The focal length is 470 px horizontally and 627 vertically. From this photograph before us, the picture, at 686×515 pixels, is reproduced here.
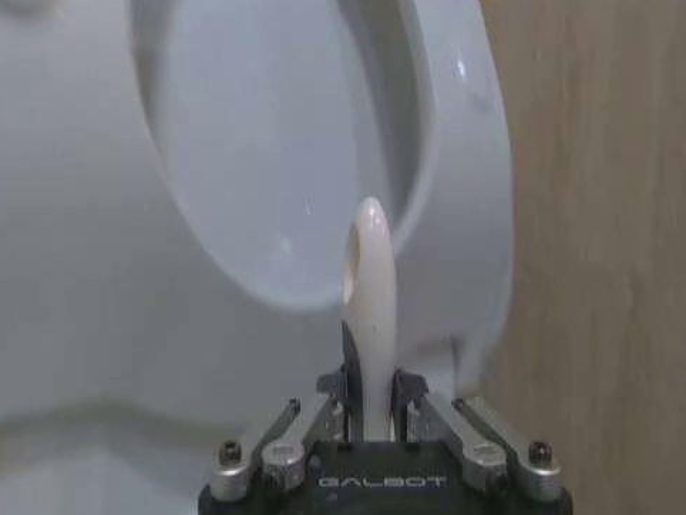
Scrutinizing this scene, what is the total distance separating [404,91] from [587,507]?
484 mm

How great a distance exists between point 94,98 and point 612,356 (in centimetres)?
58.7

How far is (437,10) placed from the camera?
0.33 m

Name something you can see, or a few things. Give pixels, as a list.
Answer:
- handle (370,309)

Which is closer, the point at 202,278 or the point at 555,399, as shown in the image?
the point at 202,278

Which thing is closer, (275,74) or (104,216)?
(104,216)

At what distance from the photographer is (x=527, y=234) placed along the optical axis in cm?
66.2

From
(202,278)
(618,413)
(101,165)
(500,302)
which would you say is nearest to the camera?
(101,165)

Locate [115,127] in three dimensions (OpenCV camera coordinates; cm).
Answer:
(-9.3, -4.0, 18.8)

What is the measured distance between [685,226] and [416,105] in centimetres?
36.3

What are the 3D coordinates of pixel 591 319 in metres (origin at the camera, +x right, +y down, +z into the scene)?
(0.316, 0.059, 0.583)

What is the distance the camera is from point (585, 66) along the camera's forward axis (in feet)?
1.94

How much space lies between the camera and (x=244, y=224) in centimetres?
31.6

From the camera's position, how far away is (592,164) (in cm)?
58.3

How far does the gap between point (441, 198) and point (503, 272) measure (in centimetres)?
6.2

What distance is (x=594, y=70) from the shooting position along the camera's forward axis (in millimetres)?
582

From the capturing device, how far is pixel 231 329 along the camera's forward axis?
0.842 feet

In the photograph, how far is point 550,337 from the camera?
0.63 m
